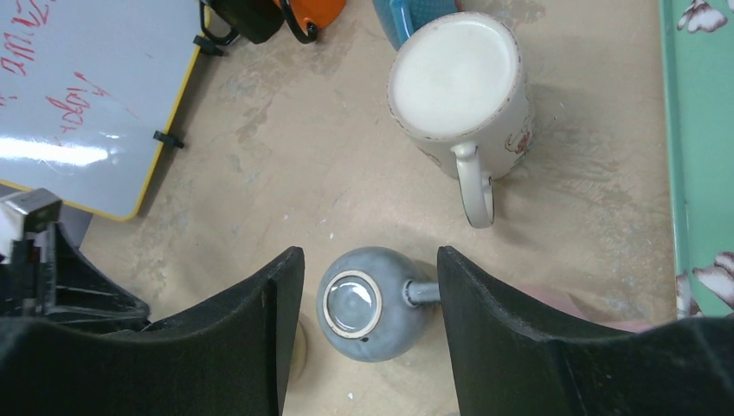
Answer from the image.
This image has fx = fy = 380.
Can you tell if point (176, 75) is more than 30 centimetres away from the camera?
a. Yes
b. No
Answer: a
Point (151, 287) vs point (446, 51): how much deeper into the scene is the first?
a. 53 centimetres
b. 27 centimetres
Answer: b
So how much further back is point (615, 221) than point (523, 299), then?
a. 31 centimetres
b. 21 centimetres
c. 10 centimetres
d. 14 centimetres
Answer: b
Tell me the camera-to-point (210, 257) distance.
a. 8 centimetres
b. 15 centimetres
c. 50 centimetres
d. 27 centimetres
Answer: c
